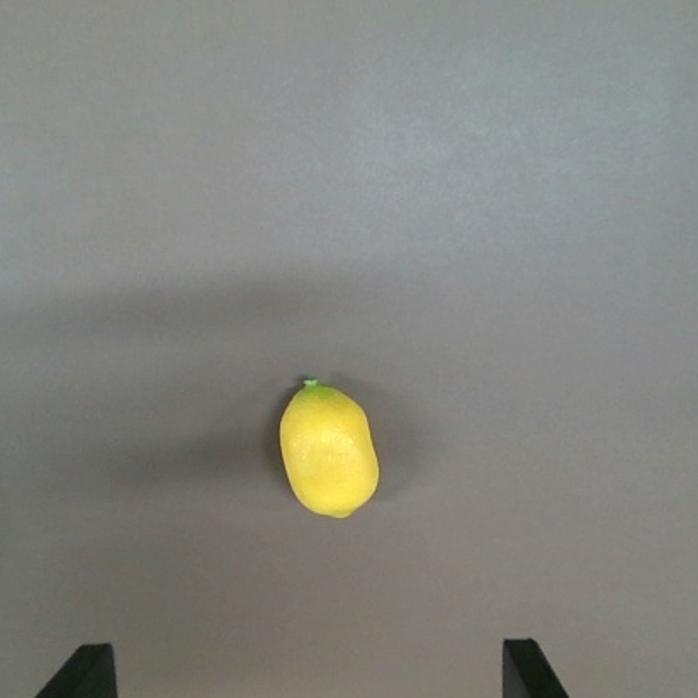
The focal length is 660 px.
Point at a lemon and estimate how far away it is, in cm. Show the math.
Position in the image: (328, 457)
Edge pixels: (309, 379), (345, 517)
Span in pixels = √((345 − 309)² + (517 − 379)²) = 143 px
Real span ≈ 9.2 cm
Depth = focal length × real span / span in pixels = 660 × 9.2 / 143 = 42.5 cm
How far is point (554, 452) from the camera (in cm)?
46.4
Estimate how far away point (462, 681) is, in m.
0.515
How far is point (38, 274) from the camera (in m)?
0.430
